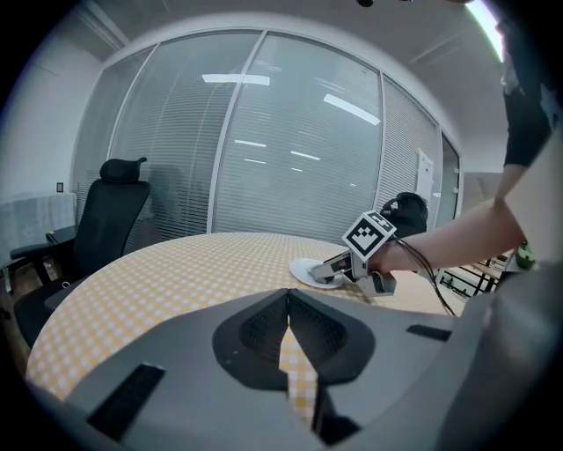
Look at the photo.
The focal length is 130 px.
Prompt: When you look at this picture and think about how far things are from the camera, which would you say is nearer, the spot at (365,289) or the spot at (216,253)?
Response: the spot at (365,289)

Prompt: Work out how far the plate located at (306,269) is from the camera's viewpoint. Answer in cm.
Response: about 34 centimetres

Prompt: If you measured straight from the plate located at (306,269) to the spot at (365,289) with a ruler, what would you get? Answer in cm.
Response: about 15 centimetres

Prompt: Between the spot at (231,288) and the spot at (225,255), how far is it? Answer in cm.
Response: about 15 centimetres

Prompt: Which is the more distant of the spot at (231,288) and the spot at (236,197)?
Response: the spot at (236,197)

Prompt: how far is it the spot at (263,260) to the spot at (207,260)
Answer in cm.
Response: about 16 centimetres

Prompt: What distance separates the spot at (225,255) from the camera? Answer in cm.
Response: about 37 centimetres

